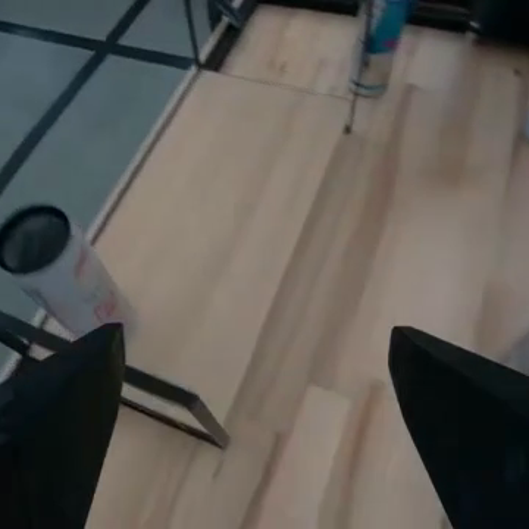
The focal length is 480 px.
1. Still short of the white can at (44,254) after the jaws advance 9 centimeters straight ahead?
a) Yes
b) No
a)
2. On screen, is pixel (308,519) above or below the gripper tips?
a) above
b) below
b)
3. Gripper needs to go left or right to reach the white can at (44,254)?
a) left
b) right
a)
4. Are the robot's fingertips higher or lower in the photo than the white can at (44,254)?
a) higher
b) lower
b)
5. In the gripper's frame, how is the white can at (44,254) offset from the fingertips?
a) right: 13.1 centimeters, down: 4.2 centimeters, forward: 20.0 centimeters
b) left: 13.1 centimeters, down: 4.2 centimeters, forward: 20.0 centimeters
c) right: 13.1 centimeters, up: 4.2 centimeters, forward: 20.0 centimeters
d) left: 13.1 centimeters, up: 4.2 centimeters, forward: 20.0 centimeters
b)
